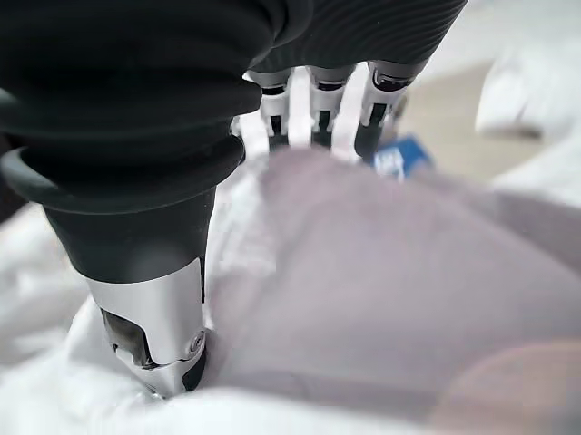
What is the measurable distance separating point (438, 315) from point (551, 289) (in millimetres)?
39

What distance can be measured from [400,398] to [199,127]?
0.10 m

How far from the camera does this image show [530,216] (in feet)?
0.41

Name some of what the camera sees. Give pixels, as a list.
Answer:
- white cloth (381,289)

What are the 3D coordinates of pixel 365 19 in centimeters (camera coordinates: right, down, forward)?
(2.2, -5.2, 7.1)

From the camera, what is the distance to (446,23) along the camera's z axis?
0.266 ft

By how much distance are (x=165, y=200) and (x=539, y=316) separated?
12.4 centimetres

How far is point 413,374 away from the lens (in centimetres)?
9.9

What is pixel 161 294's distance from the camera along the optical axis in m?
0.07

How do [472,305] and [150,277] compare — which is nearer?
[150,277]

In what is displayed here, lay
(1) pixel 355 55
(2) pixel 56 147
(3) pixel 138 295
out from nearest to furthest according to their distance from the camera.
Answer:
(2) pixel 56 147 → (3) pixel 138 295 → (1) pixel 355 55

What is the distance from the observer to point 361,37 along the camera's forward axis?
0.256ft

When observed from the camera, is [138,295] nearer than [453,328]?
Yes

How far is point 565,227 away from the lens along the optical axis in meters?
0.12

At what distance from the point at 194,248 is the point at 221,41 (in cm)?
4.0

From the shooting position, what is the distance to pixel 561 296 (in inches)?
3.88

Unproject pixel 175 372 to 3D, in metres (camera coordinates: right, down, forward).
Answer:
(-0.029, 0.041, 0.083)

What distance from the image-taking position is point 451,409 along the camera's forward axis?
9.3cm
